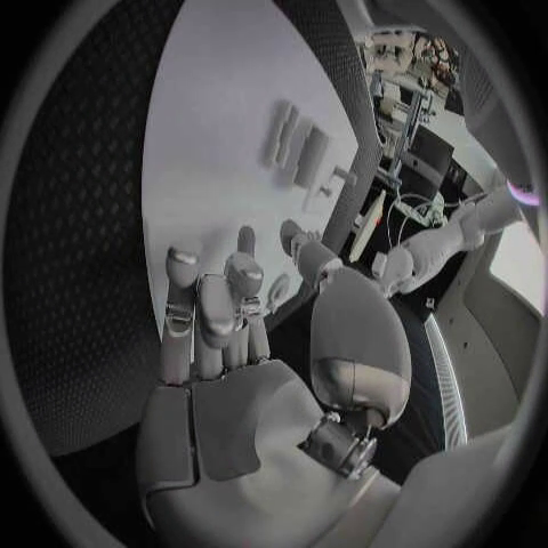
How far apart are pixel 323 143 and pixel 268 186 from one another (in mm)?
77

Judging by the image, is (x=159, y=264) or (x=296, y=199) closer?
(x=159, y=264)

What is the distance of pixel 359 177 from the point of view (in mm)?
395

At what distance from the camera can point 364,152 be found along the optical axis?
33.8cm

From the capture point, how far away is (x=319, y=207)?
0.286 m

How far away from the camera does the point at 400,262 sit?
1.030ft

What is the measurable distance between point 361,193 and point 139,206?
643 mm

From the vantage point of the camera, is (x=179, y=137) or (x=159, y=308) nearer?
(x=179, y=137)

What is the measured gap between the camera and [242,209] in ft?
0.522

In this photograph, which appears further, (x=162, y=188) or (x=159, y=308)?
(x=159, y=308)

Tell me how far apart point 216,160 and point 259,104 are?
59 mm

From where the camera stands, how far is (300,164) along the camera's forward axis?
0.161 m

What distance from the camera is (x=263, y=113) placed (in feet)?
0.371

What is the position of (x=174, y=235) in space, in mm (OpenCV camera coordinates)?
(-85, -26, 117)

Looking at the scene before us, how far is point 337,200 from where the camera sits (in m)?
0.350

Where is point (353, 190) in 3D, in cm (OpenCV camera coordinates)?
(25.8, -20.8, 40.9)

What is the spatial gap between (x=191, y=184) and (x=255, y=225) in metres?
0.092
